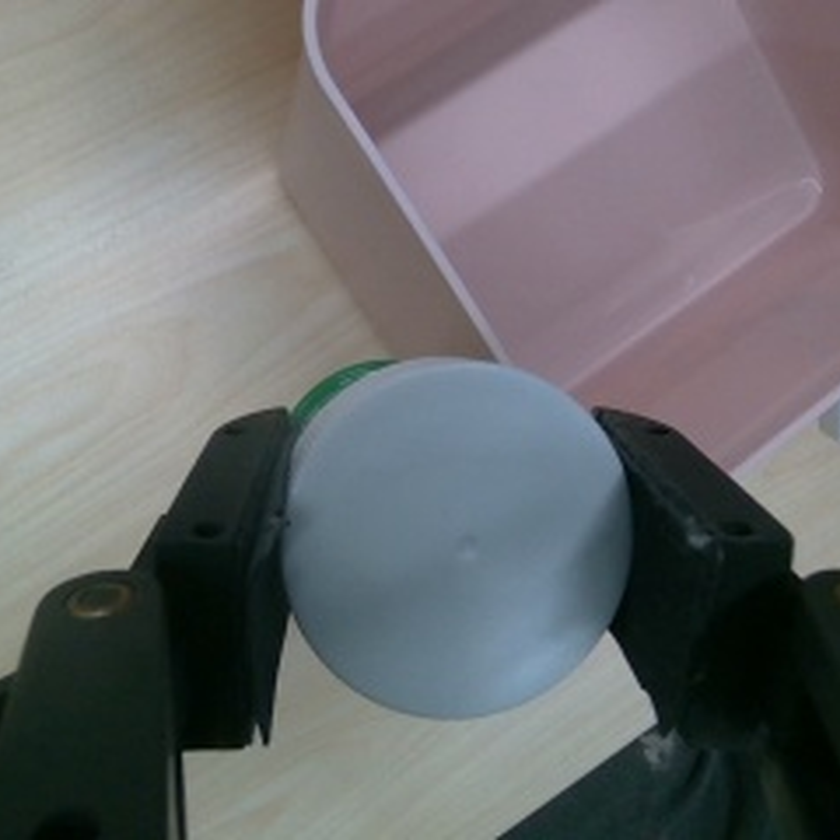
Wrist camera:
Input: Hey, how wide's the round grey container at (456, 512)?
Output: 0.039 m
Input: Can you tell how far the round grey container at (456, 512) is from the camera?
Output: 0.084 m
